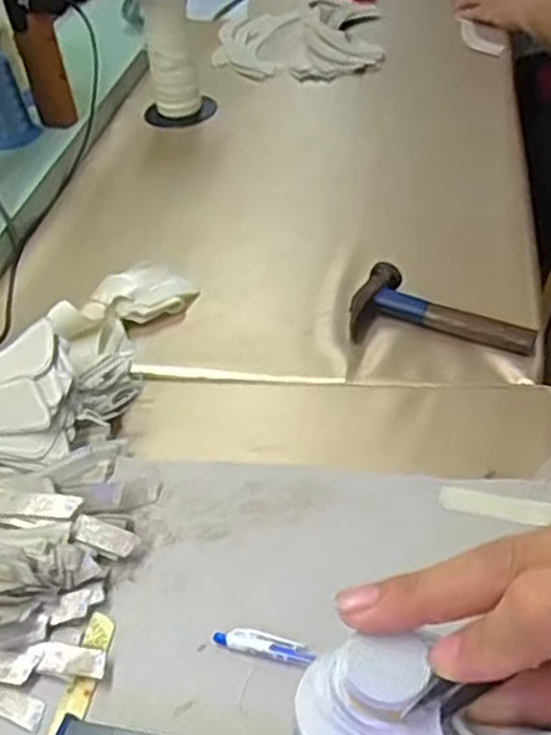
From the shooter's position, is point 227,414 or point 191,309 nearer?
point 227,414

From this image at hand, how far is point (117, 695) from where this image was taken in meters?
0.45

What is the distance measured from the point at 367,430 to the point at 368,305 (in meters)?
0.13

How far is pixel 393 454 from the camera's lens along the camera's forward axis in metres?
0.61

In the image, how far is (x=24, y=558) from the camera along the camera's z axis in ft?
1.54

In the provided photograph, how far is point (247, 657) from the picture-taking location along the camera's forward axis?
460 millimetres

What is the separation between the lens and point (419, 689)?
0.21 m

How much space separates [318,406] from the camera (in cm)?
63.1

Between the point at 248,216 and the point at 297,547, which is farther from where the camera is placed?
the point at 248,216

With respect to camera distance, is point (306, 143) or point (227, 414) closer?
point (227, 414)

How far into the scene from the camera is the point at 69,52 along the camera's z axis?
1.23 m

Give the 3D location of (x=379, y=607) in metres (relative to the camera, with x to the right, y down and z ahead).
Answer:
(0.030, 0.070, 0.220)

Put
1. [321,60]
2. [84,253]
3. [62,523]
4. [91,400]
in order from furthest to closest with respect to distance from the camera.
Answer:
[321,60]
[84,253]
[91,400]
[62,523]

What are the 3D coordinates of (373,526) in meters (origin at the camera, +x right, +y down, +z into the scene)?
(0.067, 0.109, 0.526)

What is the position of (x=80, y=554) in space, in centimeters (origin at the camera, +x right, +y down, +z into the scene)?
(-13.0, 12.5, 49.9)

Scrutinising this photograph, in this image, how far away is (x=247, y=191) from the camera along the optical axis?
3.011ft

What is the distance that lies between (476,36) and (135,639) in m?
1.00

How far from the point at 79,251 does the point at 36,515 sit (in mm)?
403

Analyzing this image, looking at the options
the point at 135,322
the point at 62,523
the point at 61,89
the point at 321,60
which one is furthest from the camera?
the point at 321,60

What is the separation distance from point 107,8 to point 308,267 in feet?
2.20

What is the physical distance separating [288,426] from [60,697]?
0.873ft

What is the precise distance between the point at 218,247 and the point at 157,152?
24.3 cm

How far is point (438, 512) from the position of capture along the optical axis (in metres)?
0.53
